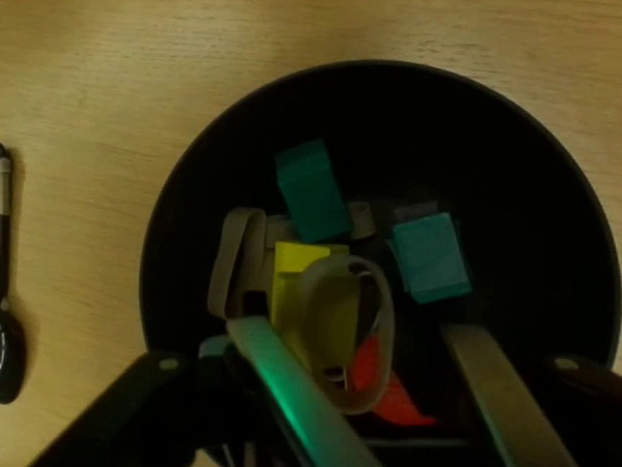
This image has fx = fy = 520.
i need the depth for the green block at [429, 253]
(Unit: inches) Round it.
8 inches
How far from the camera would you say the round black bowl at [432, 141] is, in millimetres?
222 millimetres
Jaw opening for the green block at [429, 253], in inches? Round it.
1 inch
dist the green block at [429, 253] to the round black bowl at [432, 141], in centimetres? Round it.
5 centimetres
